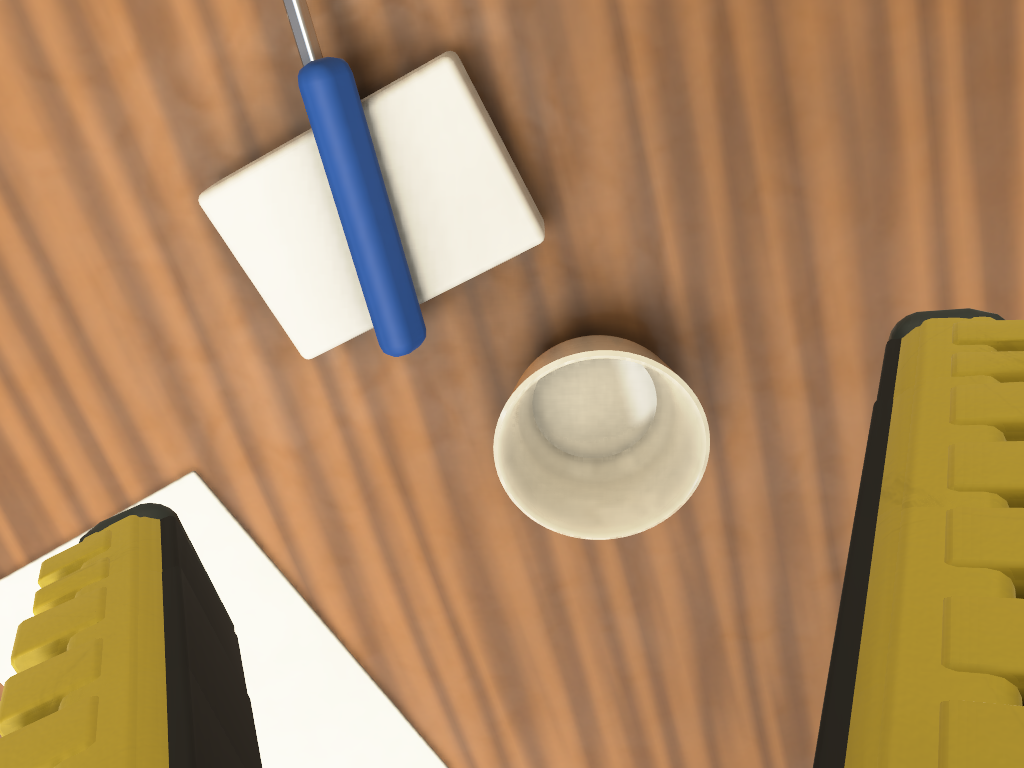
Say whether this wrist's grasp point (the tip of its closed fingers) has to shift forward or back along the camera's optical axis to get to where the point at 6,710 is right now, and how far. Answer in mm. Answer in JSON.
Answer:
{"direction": "back", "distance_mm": 41}

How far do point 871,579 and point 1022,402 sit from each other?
0.030m

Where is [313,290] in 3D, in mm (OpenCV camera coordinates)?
(-91, -43, 414)

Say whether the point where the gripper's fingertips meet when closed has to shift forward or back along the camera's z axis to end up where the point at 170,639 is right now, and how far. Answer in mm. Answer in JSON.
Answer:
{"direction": "back", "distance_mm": 32}

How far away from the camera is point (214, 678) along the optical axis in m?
0.114

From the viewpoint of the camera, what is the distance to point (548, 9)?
0.390 metres

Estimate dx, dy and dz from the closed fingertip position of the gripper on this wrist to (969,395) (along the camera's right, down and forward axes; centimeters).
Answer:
(4.8, -1.5, -3.8)

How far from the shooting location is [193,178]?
42.3 centimetres

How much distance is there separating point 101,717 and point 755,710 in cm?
52.7

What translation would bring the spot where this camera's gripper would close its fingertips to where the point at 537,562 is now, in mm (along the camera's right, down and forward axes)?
(11, 85, 372)

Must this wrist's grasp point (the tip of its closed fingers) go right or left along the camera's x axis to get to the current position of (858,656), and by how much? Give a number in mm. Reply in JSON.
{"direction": "right", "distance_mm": 26}

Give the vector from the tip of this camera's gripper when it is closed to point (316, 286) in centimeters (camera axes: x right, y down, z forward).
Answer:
(-9.3, -6.1, 27.3)

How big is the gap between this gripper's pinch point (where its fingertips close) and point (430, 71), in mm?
278

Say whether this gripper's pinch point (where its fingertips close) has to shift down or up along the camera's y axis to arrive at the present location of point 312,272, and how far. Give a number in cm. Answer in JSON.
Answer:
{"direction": "up", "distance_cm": 6.7}

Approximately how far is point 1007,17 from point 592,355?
23.0 centimetres

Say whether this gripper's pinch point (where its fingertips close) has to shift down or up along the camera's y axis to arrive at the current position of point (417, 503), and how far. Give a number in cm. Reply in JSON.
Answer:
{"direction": "down", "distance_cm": 4.9}

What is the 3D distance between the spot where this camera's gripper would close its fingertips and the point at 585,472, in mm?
333

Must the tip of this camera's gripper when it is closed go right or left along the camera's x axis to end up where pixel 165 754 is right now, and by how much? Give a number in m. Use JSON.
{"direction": "left", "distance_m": 0.037}

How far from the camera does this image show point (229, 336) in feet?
1.498

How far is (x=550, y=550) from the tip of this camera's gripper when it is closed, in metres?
0.377
